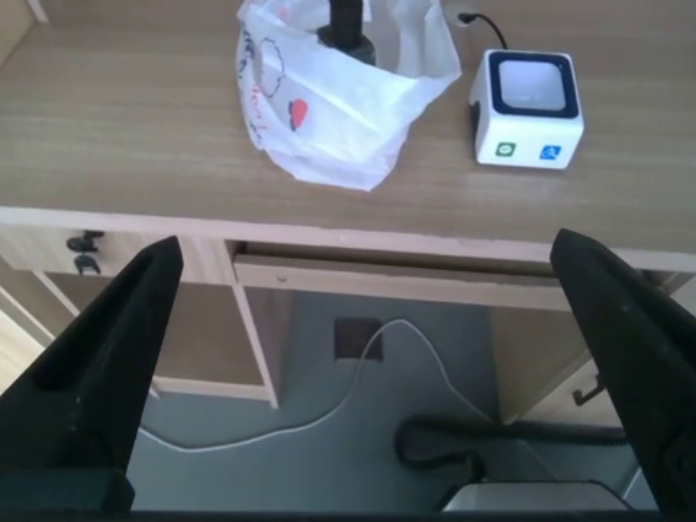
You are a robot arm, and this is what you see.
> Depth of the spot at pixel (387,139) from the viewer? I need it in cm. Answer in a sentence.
The range from the camera to the spot at pixel (387,139) is 40.3 cm.
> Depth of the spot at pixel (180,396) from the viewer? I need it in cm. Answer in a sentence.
The range from the camera to the spot at pixel (180,396) is 102.7 cm.
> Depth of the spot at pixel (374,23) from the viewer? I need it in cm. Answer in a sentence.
The range from the camera to the spot at pixel (374,23) is 59.1 cm.
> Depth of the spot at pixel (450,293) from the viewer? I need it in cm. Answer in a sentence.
The range from the camera to the spot at pixel (450,293) is 56.2 cm.
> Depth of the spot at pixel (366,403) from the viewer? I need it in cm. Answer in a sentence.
The range from the camera to the spot at pixel (366,403) is 103.7 cm.
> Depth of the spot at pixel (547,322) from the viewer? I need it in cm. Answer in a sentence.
The range from the camera to the spot at pixel (547,322) is 84.2 cm.
